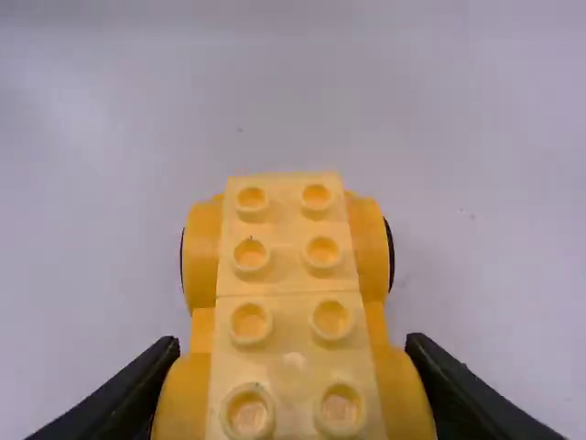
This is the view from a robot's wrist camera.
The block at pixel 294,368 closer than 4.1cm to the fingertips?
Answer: yes
